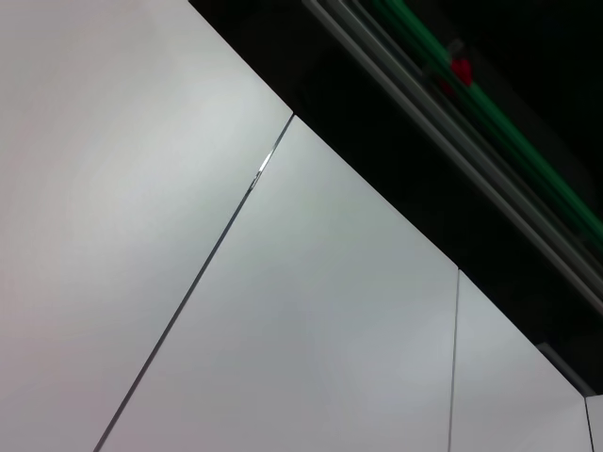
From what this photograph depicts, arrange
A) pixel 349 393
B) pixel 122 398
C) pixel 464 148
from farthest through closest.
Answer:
1. pixel 464 148
2. pixel 349 393
3. pixel 122 398

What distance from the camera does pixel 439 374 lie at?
0.727m

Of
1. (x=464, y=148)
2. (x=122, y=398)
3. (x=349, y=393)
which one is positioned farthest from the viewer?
(x=464, y=148)

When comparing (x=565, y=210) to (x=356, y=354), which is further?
(x=565, y=210)

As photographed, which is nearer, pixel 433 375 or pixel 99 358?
pixel 99 358

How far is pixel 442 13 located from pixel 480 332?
48.78 inches

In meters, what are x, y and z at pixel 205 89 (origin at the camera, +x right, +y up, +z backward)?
(-0.109, 0.169, -0.702)

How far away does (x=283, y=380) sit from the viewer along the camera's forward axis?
22.18 inches

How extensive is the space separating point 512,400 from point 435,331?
0.159m

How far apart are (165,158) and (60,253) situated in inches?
6.48

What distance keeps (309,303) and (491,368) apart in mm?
330

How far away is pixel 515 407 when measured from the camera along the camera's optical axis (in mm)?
804

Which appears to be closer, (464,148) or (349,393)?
(349,393)

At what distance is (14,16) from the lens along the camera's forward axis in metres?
0.571

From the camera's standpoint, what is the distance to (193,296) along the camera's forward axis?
544 millimetres

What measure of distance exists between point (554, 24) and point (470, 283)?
113.3 cm

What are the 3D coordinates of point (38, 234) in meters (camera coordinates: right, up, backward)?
(-0.214, -0.004, -0.482)

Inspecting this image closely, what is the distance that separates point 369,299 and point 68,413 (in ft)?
1.256

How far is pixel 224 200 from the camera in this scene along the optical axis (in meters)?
0.632

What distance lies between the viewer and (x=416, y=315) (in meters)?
0.753

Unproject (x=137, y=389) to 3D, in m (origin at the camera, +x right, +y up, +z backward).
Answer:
(-0.128, -0.130, -0.468)

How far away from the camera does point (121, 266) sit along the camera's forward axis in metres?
0.512

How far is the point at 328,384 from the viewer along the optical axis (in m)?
0.599
